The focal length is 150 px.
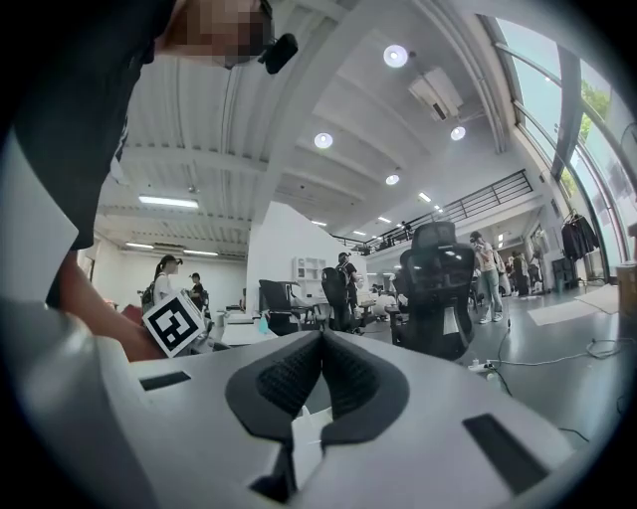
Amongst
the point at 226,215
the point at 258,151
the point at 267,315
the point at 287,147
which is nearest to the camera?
the point at 267,315

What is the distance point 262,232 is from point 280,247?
596mm

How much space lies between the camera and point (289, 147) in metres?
1.486

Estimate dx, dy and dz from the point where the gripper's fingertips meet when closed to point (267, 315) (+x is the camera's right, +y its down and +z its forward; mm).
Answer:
(-485, 483, 1197)

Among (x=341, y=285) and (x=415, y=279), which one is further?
(x=341, y=285)

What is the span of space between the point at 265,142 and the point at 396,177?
16.213 feet

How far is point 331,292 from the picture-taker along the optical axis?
1.940 meters

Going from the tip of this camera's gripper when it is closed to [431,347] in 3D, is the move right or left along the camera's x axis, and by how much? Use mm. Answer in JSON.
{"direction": "right", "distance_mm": 663}

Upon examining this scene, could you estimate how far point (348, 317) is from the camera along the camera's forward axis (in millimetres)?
1760

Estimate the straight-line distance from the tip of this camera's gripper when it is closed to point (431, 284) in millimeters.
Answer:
961

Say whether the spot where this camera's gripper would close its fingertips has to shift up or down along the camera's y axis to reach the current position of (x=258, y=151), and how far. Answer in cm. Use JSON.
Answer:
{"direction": "up", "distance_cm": 148.9}

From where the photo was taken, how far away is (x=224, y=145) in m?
1.493

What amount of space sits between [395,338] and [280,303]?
1280 mm

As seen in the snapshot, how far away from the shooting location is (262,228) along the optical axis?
3.382 m

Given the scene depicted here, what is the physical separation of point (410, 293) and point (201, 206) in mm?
3790

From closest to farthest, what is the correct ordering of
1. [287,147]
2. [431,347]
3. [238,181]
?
[431,347] < [287,147] < [238,181]

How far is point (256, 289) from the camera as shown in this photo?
298.2 centimetres

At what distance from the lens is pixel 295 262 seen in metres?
3.960

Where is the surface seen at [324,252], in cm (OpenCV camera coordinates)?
(14.2, -18.0, 463.2)

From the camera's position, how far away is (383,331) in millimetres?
2646

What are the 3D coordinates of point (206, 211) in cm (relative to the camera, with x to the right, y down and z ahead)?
(-254.7, -104.6, 282.7)

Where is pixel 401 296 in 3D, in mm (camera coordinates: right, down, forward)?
(1577, 757, 2677)

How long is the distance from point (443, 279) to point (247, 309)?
10.021ft

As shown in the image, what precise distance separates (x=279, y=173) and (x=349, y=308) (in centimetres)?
201.6

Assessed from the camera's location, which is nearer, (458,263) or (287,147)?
(458,263)

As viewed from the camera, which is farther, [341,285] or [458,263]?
[341,285]

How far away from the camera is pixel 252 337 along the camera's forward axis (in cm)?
110.0
